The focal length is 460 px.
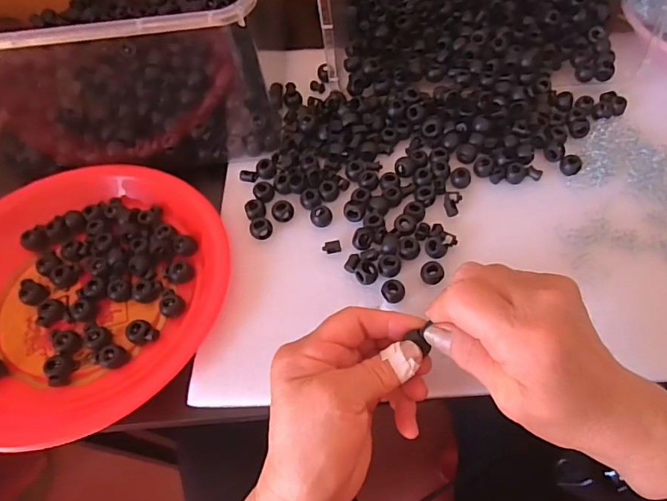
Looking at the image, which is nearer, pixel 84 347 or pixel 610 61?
pixel 84 347

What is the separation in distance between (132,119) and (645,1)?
47.9cm

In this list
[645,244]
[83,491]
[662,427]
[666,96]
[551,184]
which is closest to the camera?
[662,427]

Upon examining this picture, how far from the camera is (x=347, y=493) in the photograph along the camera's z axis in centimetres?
25.2

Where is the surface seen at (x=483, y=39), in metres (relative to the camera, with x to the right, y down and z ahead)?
(0.144, -0.198, 0.439)

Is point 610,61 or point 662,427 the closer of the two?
point 662,427

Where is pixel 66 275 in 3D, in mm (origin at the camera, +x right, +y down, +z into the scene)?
(-205, 22, 392)

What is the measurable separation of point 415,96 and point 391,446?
581 mm

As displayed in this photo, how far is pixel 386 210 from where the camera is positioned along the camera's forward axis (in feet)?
1.249

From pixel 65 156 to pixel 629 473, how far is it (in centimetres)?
48.4

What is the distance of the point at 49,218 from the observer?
42.2 centimetres

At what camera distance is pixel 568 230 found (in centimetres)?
34.6

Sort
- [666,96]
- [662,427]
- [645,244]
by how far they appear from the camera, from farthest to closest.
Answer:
[666,96] > [645,244] > [662,427]

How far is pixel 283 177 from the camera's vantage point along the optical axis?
403 mm

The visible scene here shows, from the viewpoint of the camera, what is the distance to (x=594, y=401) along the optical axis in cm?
20.5

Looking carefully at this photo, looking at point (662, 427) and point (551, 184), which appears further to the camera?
point (551, 184)

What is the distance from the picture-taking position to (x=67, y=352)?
1.169 ft

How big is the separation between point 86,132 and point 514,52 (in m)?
0.388

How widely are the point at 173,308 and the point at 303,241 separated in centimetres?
11.1

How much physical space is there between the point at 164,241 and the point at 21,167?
0.497 feet

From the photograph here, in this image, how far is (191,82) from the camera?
454 mm

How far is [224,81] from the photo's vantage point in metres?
0.437

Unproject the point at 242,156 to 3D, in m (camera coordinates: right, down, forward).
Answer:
(-0.078, -0.082, 0.436)
